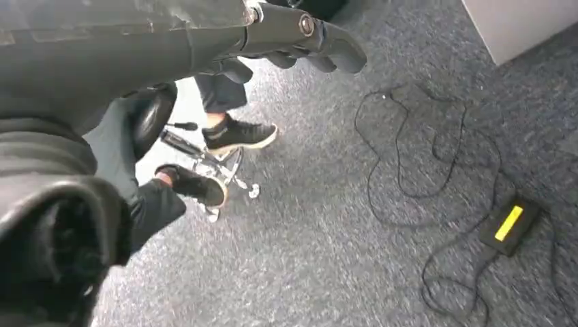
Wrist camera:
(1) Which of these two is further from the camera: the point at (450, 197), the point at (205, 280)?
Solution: The point at (205, 280)
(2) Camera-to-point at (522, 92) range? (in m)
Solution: 0.672 m
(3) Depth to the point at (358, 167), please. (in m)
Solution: 0.852 m
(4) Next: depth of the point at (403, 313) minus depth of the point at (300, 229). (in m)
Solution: -0.257 m
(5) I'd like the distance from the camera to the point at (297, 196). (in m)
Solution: 0.942 m
